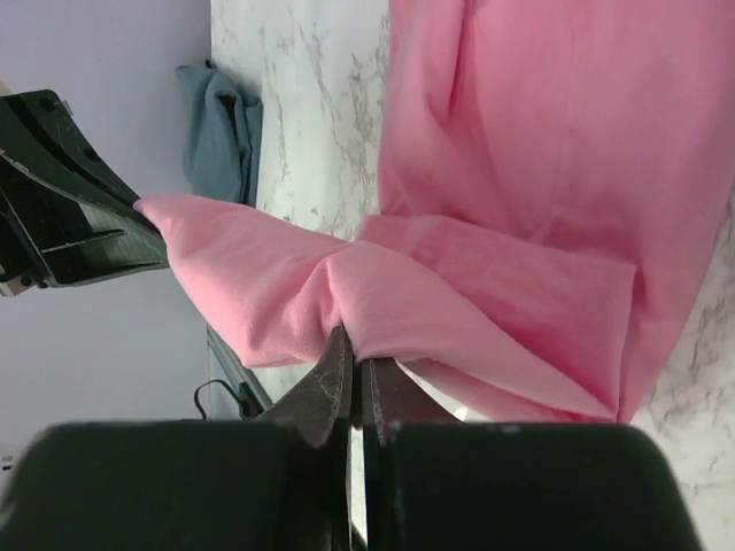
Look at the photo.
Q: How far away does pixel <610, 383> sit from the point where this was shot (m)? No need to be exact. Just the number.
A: 0.19
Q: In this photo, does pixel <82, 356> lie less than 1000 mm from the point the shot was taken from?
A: Yes.
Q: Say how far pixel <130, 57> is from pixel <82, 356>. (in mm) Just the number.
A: 509
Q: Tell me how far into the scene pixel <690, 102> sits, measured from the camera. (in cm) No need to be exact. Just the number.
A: 17
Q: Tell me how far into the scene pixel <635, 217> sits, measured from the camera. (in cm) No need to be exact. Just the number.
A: 19
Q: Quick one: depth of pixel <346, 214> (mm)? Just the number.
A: 402
